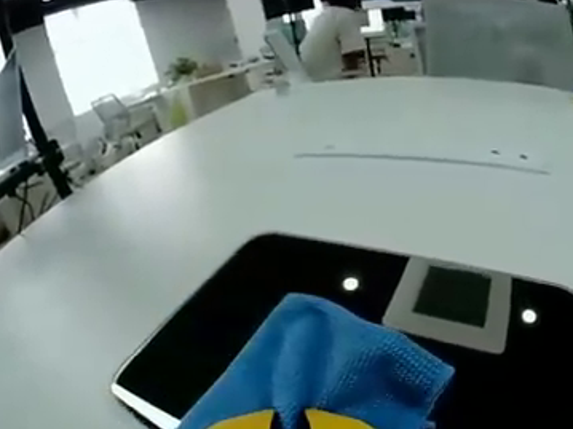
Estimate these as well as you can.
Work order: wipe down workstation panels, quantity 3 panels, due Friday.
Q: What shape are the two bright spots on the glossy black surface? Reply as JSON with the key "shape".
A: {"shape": "round"}
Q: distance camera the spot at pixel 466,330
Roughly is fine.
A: Around 14 centimeters
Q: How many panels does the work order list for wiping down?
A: The work order lists 3 panels.
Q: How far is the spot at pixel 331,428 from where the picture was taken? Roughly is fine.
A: Around 9 centimeters
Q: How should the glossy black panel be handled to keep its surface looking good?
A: Gently, without scratching it
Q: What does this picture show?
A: A blue cloth held by yellow-tipped gripper fingers rests on a glossy black panel on a white table, with an office-like room behind.
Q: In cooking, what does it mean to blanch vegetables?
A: Boil briefly, then chill quickly
